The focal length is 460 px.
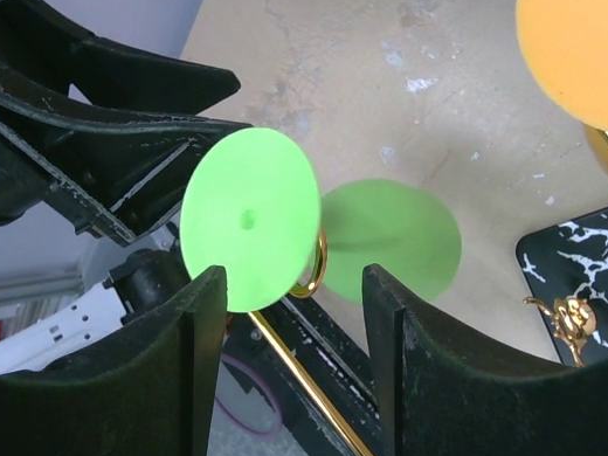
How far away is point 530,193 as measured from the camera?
38.0 cm

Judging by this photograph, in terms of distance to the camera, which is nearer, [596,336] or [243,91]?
[596,336]

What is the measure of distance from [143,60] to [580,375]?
0.26 meters

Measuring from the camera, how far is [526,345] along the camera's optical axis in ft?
1.28

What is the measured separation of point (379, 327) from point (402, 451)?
1.26 inches

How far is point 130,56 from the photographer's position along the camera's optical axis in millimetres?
242

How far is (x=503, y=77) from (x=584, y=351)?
228mm

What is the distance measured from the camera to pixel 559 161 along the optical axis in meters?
0.37

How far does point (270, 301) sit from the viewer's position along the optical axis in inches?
7.10

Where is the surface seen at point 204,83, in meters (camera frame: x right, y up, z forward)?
(-0.058, 0.083, 0.263)

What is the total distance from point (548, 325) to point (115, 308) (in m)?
0.40

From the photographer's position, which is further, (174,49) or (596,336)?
(174,49)

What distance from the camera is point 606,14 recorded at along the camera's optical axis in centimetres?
11.2

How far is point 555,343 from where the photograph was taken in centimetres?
36.8

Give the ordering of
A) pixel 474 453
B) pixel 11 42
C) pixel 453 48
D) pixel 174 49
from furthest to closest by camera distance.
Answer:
pixel 174 49 > pixel 453 48 > pixel 11 42 > pixel 474 453

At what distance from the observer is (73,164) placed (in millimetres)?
196

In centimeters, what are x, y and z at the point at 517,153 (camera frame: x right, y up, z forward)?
(17.8, 6.2, 38.4)

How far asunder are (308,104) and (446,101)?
154 mm

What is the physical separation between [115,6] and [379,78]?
0.35 m

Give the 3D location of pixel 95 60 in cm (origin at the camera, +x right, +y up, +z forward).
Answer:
(-11.0, 8.8, 23.7)

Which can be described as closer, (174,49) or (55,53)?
(55,53)

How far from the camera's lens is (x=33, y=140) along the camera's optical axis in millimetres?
178

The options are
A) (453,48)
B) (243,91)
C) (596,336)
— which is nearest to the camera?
(596,336)
